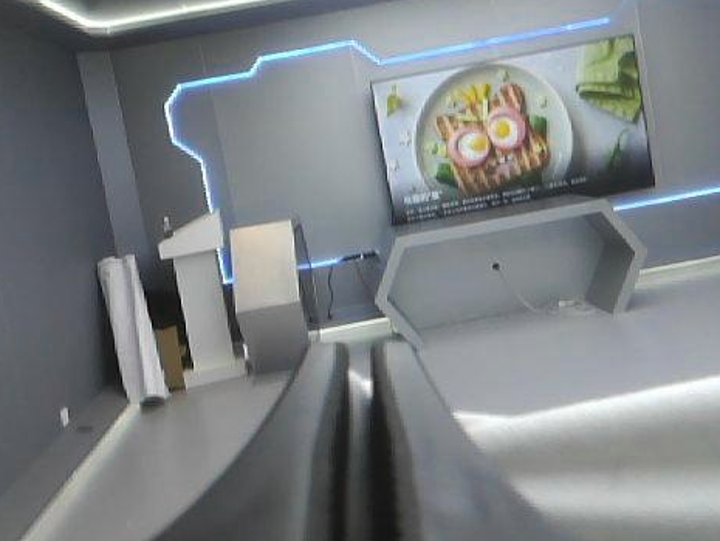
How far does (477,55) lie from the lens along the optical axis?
5.58 meters

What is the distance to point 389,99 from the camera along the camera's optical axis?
18.446 ft

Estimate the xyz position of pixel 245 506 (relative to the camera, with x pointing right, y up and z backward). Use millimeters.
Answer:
(-11, -23, -78)

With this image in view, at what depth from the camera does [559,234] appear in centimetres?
558.2

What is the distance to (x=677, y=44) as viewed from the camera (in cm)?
556.6

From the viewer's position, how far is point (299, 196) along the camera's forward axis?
5759 mm

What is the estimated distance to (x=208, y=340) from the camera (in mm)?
5680

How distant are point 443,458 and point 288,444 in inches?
0.69

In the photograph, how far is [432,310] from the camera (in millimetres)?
5611

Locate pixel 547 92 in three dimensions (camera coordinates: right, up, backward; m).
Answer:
(1.399, 1.330, -5.630)

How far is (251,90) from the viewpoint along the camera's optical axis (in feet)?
18.51

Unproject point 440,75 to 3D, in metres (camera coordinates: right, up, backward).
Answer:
(0.602, 1.457, -5.606)

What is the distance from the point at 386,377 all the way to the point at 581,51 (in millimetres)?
5952

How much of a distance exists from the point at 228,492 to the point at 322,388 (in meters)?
0.02

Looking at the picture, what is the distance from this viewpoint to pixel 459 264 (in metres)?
5.58
